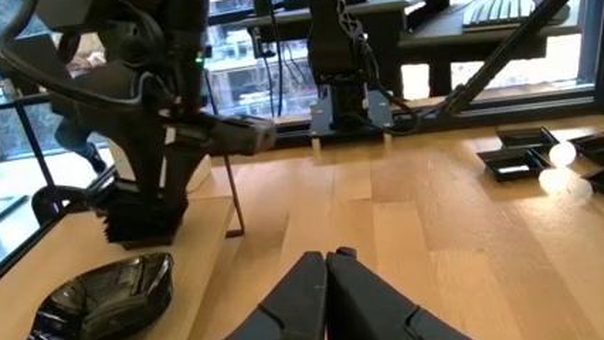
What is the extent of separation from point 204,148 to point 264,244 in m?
0.142

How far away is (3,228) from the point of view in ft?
8.802

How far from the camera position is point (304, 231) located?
499 millimetres

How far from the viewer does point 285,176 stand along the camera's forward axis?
64.8cm

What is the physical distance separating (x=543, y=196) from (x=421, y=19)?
904 millimetres

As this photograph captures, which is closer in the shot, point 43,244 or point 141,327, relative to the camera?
point 141,327

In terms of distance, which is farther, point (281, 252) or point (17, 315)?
point (281, 252)

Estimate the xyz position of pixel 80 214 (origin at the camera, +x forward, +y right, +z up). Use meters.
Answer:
(0.538, -0.267, -0.054)

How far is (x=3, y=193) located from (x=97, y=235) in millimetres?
3257

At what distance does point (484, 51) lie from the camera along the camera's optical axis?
102.7cm

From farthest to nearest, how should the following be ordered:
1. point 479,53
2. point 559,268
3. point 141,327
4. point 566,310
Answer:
point 479,53 → point 559,268 → point 566,310 → point 141,327

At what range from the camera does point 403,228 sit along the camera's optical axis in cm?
47.7

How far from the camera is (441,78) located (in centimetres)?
113.2

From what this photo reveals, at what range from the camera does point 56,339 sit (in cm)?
27.5

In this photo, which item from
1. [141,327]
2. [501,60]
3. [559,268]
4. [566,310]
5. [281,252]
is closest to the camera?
[141,327]

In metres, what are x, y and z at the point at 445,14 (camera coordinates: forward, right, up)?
(1.276, 0.388, 0.418)

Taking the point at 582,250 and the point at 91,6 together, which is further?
the point at 582,250

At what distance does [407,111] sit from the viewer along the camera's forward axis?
726 mm

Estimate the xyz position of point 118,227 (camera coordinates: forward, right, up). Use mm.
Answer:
(417, -171, -53)

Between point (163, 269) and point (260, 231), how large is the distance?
0.644 ft

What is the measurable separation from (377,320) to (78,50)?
1.039 ft

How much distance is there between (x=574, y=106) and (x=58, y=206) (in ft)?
2.478

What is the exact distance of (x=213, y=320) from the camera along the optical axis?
15.06 inches
